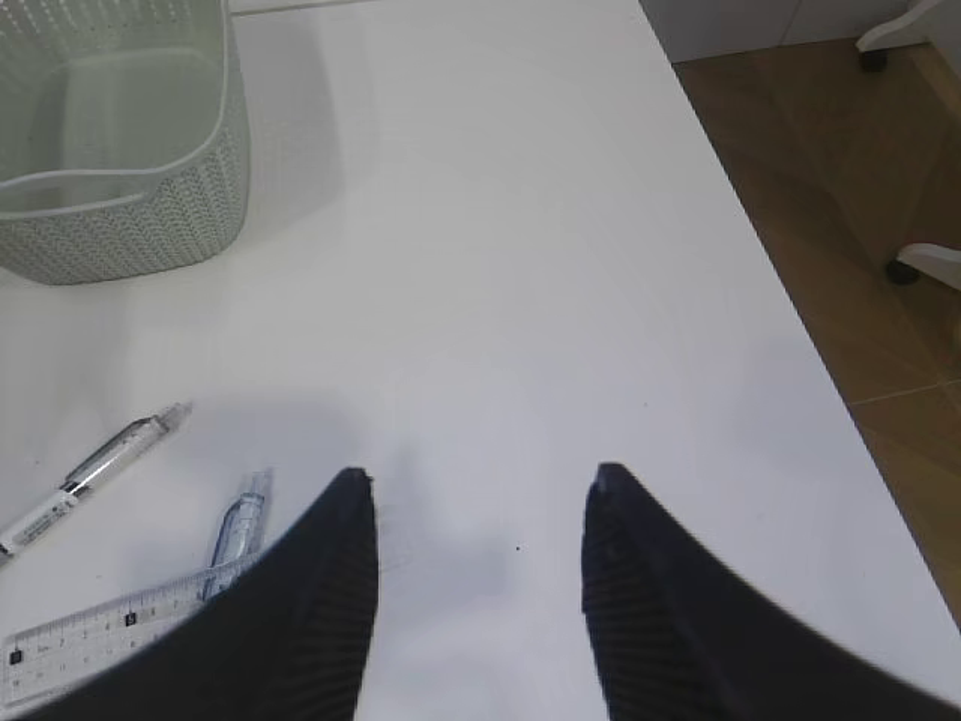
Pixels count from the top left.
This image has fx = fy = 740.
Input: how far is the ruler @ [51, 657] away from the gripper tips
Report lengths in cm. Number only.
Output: 28.9
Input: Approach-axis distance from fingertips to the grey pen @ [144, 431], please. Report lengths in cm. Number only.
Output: 21.1
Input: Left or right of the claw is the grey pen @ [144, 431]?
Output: left
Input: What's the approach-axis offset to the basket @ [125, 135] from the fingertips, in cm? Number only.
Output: 37.1
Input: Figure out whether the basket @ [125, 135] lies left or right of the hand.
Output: left
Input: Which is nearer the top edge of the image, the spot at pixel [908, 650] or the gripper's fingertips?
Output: the gripper's fingertips
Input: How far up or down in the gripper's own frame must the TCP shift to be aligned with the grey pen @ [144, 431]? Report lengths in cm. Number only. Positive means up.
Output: -11.9
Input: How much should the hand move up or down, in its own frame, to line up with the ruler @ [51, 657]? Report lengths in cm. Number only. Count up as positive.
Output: -18.3
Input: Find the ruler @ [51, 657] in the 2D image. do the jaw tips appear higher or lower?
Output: higher
